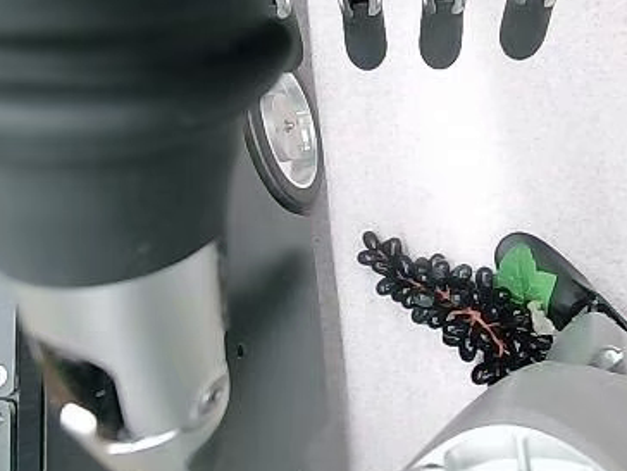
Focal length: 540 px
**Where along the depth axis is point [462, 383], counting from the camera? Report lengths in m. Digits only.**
0.619

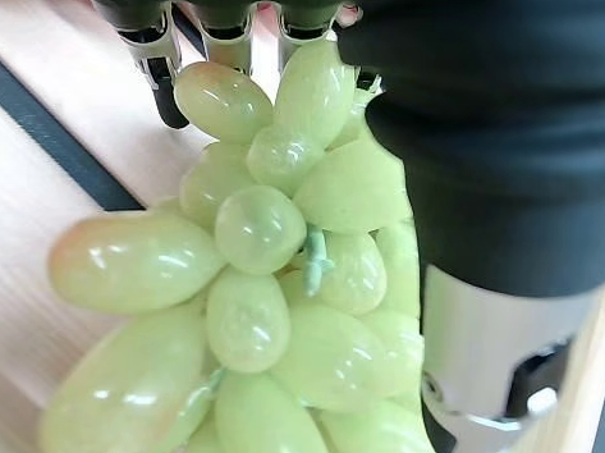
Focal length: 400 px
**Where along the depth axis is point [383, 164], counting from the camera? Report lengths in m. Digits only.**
0.111

